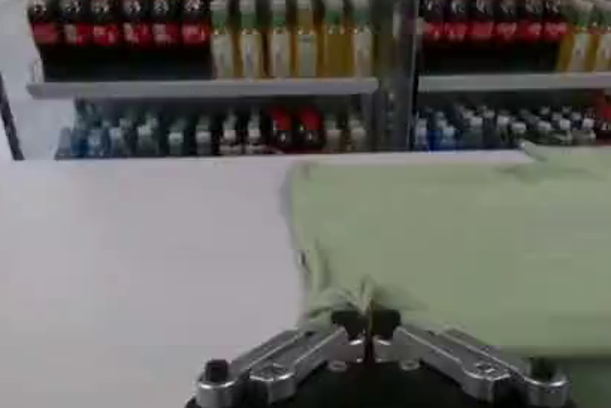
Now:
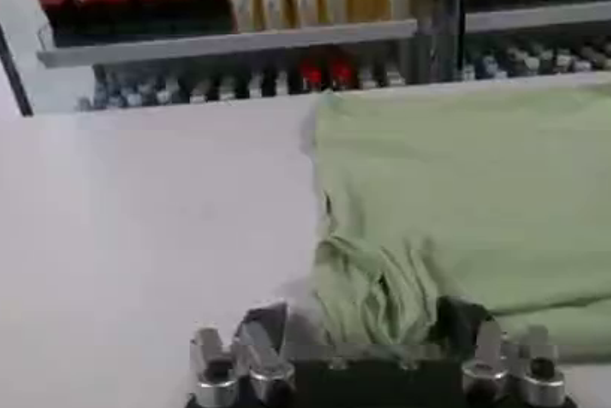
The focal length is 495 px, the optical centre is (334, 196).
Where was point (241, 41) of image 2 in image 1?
[219, 87]
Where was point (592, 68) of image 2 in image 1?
[526, 129]
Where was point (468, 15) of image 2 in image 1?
[421, 78]
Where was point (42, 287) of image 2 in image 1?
[93, 303]
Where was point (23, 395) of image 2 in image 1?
[95, 373]
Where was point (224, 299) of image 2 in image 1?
[227, 315]
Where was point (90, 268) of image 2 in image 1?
[126, 290]
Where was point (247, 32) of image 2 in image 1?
[225, 79]
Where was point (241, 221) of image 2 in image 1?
[235, 259]
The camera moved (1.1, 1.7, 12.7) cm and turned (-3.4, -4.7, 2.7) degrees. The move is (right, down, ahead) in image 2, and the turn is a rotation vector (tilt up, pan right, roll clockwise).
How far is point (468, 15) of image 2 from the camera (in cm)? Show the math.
Same point in image 1: (421, 78)
Lens distortion: small
Corrected for the turn = (421, 78) rotated by (3.4, 4.7, -2.7) degrees = (459, 39)
Shift in y = 39 − 15 = 24 px
Pixels from centre = 39 − 196 = -157 px
Depth = (focal length × move down − pixels from centre × move ahead) / shift = (495 × 1.7 − (-157) × 12.7) / 24 = (841.5 − (-1993.9)) / 24 = 2835.4 / 24 = 118.1 cm
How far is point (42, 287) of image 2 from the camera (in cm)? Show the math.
Same point in image 1: (93, 303)
Lens distortion: small
Corrected for the turn = (93, 303) rotated by (3.4, 4.7, -2.7) degrees = (148, 279)
Shift in x = 148 − 42 = 106 px
Pixels from centre = 148 − 334 = -186 px
Depth = (focal length × move right − pixels from centre × move ahead) / shift = (495 × 1.1 − (-186) × 12.7) / 106 = (544.5 − (-2362.2)) / 106 = 2906.7 / 106 = 27.4 cm
